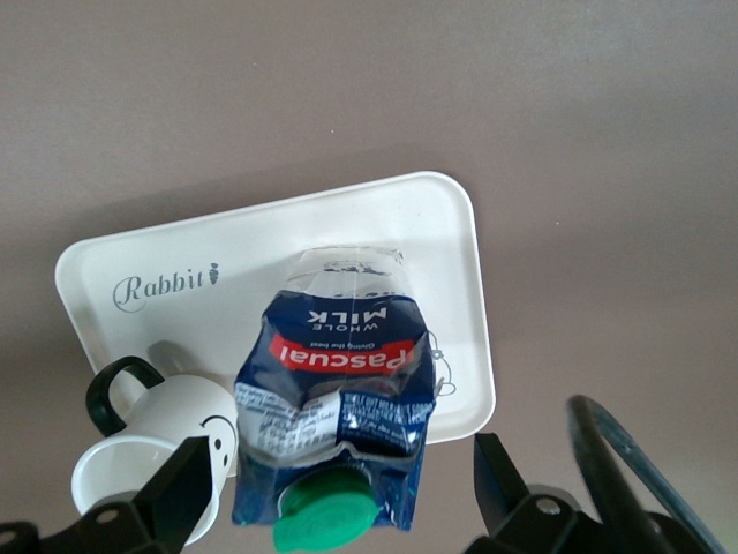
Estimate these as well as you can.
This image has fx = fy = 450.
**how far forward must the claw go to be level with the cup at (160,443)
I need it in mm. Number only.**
108

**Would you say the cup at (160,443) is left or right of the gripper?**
left

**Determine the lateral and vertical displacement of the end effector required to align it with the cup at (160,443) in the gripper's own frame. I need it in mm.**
120 left and 56 down

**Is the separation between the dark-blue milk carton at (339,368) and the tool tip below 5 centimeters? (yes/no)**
yes

